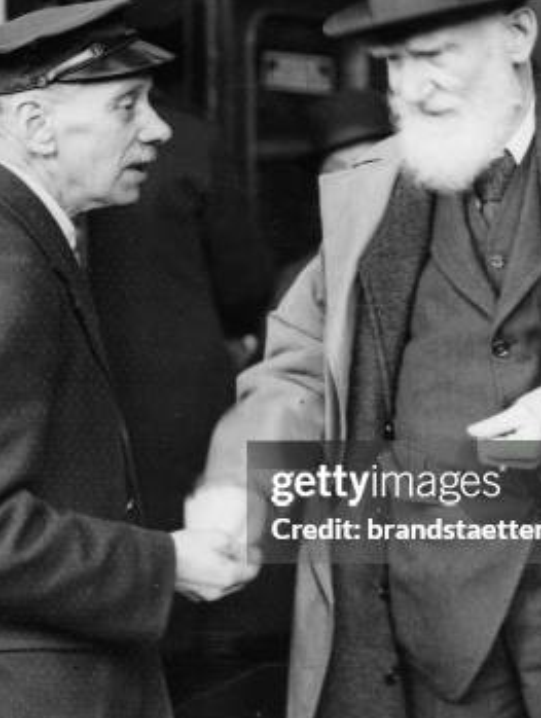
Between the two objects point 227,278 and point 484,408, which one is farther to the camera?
point 227,278

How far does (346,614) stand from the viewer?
2.89 meters

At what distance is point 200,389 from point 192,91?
81cm

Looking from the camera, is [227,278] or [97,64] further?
[227,278]

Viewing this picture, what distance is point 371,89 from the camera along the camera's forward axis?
4037mm

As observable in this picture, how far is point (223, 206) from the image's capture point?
380 centimetres

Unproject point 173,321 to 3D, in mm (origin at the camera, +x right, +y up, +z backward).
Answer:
(-197, 75, -3689)

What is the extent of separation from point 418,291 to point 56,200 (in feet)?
1.91

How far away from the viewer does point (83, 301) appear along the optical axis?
8.64ft

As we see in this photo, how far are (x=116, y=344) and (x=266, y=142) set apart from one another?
2.60ft

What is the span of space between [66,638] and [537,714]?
0.72 m

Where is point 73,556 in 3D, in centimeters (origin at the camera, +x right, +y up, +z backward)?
(-26, -26, -243)

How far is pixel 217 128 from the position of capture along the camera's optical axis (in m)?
3.87

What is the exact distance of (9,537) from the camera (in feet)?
7.77

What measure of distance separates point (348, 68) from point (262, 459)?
1452 mm

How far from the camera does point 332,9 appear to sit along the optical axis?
13.6ft

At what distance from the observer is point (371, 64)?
4.10 meters

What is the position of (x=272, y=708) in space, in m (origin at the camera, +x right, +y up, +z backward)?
(0.00, -0.74, -3.87)

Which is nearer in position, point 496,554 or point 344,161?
point 496,554

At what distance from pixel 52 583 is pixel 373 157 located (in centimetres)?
95

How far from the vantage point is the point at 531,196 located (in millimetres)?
2776
